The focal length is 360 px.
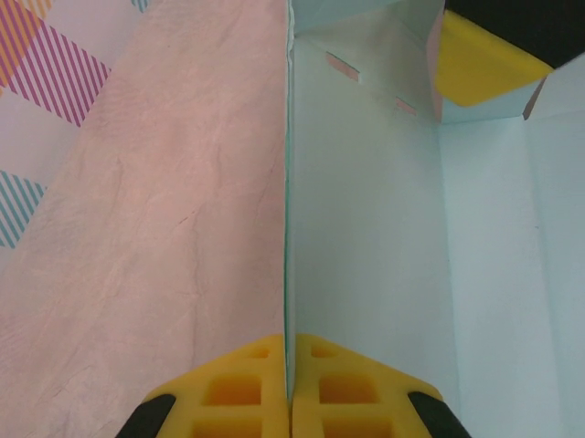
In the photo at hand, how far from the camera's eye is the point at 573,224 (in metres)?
0.160

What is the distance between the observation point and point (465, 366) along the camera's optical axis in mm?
166

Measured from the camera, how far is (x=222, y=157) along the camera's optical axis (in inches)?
11.72

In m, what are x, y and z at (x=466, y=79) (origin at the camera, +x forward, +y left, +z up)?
(0.120, -0.060, 0.047)

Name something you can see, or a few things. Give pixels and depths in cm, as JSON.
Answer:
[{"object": "paper box", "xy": [366, 229], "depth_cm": 15.1}]

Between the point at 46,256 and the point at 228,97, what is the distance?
0.887 ft

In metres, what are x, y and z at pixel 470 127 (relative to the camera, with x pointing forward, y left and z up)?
(0.191, -0.098, 0.050)

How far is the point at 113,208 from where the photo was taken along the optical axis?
0.354 m

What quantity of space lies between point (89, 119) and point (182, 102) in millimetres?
169

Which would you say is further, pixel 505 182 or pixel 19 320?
pixel 19 320

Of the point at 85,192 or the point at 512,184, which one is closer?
the point at 512,184

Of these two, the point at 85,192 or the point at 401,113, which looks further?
the point at 85,192

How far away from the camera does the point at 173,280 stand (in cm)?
28.2

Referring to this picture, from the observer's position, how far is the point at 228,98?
31.8 cm

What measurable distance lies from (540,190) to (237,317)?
0.188 meters

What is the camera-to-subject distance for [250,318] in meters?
0.236

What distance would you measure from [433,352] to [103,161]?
14.72 inches

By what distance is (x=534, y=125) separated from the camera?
0.177 meters
